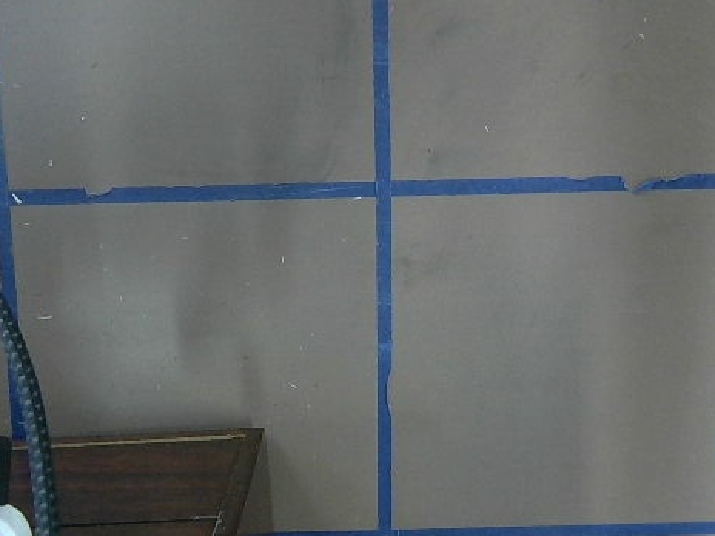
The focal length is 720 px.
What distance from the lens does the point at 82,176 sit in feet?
1.49

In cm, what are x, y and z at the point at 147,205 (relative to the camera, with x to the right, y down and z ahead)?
(-13.5, -4.0, 45.8)

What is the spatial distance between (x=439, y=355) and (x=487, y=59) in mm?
190

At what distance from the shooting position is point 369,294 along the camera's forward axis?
46.9 cm

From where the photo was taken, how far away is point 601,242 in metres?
0.47

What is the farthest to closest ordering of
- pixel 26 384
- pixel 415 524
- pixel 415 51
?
1. pixel 415 524
2. pixel 415 51
3. pixel 26 384

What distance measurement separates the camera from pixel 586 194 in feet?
1.53

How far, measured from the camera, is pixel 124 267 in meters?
0.46

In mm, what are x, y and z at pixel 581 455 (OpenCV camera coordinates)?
(153, 128, 487)

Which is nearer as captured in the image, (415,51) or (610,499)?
(415,51)

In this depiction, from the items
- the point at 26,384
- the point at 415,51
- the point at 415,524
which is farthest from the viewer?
the point at 415,524

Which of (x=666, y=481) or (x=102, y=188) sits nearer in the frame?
(x=102, y=188)

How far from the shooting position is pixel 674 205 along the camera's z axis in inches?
18.41

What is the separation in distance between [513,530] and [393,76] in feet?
1.04

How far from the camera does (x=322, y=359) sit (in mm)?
474

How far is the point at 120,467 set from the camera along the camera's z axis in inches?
16.14

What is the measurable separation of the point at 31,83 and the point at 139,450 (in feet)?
0.78

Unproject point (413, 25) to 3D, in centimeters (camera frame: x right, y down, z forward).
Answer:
(3.4, -14.9, 44.9)

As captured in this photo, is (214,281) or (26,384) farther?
(214,281)

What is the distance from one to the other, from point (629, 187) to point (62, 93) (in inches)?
14.28

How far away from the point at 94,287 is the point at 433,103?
0.25 meters

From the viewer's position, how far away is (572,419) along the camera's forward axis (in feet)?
1.59

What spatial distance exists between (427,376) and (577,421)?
10.7 centimetres
